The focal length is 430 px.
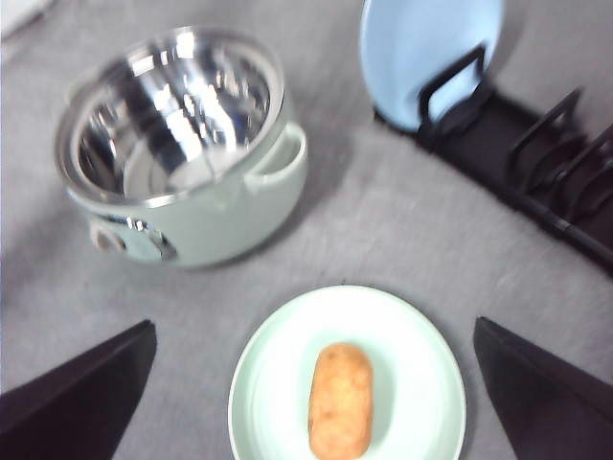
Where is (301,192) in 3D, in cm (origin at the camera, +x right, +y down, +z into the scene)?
(-1.5, -4.0, 47.8)

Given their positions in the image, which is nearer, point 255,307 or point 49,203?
point 255,307

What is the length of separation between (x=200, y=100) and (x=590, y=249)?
44.0 cm

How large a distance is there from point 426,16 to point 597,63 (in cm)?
24.3

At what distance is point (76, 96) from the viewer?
460 millimetres

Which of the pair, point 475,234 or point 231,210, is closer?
point 231,210

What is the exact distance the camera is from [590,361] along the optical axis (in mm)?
372

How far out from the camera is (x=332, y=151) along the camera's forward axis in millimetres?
547

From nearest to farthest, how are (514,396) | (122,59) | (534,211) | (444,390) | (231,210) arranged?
1. (514,396)
2. (444,390)
3. (231,210)
4. (534,211)
5. (122,59)

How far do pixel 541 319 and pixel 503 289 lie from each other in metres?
0.041

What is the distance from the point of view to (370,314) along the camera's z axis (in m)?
0.412

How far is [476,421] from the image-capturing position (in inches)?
14.15

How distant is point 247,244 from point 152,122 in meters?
0.188

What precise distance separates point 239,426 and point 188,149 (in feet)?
1.068

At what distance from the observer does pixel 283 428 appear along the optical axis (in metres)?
0.378

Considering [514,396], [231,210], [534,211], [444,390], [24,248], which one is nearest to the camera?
[514,396]

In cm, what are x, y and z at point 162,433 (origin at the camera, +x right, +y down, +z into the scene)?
(-14.1, 18.9, 40.2)

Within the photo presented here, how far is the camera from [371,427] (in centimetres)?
33.8

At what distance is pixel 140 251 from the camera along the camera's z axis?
0.424 meters

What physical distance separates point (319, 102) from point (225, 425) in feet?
1.371

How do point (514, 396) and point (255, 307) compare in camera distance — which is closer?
point (514, 396)

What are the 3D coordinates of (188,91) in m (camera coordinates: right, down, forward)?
(-0.147, -0.159, 0.503)

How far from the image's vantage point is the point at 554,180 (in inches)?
17.58
